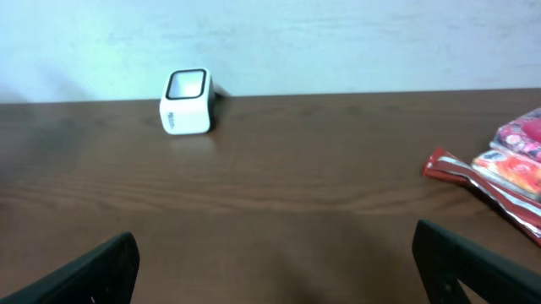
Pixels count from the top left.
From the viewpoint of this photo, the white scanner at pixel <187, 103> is 485 millimeters away.
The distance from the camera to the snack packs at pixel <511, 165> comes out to 339 millimeters.
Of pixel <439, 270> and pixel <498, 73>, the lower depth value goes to pixel <439, 270>.
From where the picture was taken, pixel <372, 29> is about 524 millimeters away.
